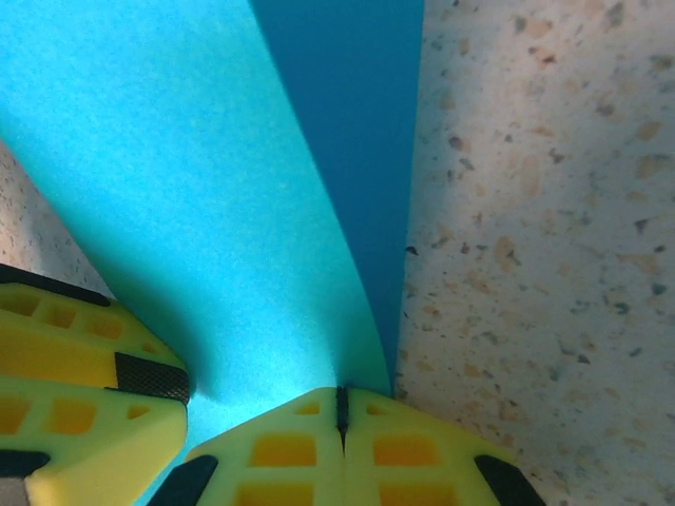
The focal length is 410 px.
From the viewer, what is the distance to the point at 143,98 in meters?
0.096

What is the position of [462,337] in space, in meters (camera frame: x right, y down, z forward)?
(0.023, 0.015, 0.075)

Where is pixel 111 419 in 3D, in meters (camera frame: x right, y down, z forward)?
(-0.054, 0.038, 0.097)

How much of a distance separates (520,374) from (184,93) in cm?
8.7

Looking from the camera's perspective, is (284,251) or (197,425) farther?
(197,425)

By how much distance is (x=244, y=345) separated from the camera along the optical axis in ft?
0.356

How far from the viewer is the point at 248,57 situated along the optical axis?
75 mm

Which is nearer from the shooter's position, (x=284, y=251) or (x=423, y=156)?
(x=423, y=156)

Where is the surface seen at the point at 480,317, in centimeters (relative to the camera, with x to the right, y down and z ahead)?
(2.5, 1.1, 7.2)

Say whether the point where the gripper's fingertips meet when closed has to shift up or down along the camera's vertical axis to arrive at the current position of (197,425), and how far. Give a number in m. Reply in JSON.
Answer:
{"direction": "down", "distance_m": 0.021}

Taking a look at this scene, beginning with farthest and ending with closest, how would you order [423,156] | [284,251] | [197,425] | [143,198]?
[197,425] → [143,198] → [284,251] → [423,156]

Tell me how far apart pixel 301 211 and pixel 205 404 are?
0.259ft

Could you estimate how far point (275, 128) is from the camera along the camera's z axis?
8.0 cm

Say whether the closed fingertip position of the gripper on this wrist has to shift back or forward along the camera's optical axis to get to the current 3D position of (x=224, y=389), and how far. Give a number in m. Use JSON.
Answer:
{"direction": "forward", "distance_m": 0.027}

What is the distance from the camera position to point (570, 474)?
0.235 feet

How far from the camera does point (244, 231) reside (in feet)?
0.312

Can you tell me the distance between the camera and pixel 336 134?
0.246 feet

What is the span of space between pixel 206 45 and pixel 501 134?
5.7 centimetres

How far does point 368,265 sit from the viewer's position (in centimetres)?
8.1

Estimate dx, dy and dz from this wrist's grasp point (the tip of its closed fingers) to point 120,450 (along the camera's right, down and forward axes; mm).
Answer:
(-51, 10, 1)

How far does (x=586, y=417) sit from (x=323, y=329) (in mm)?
52

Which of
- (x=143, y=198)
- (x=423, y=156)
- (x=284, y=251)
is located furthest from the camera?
(x=143, y=198)

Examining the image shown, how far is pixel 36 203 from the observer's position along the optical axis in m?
0.151

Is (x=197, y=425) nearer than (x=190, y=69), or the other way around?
(x=190, y=69)

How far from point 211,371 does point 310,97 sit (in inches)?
3.31

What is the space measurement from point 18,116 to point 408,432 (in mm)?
142

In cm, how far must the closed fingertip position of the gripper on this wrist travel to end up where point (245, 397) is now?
3.6
